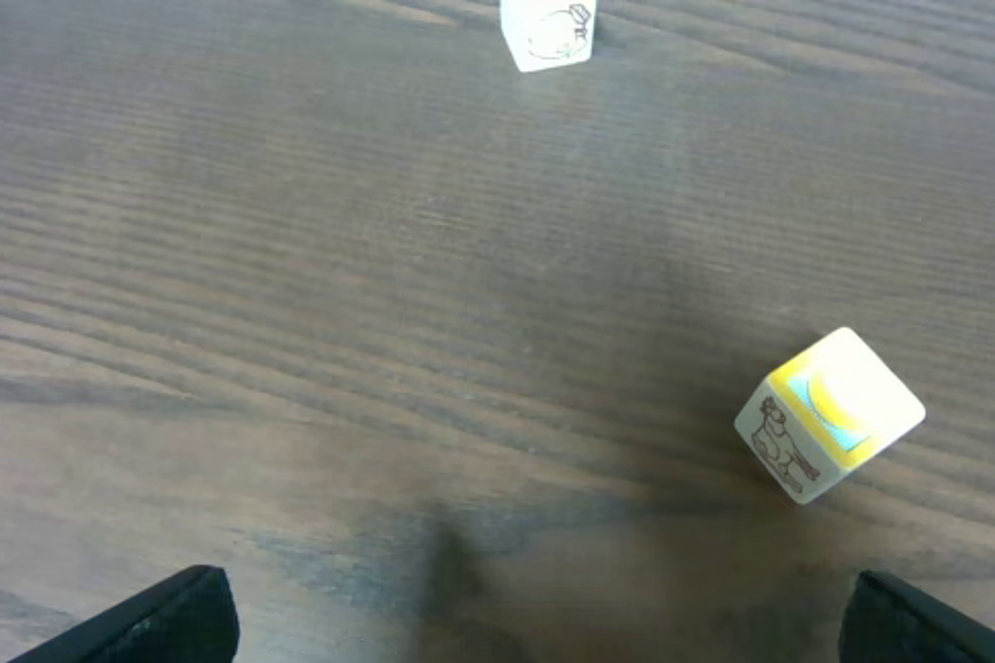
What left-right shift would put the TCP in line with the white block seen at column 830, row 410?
7.4 cm right

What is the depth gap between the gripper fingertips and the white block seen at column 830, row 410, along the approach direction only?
around 7.1 cm

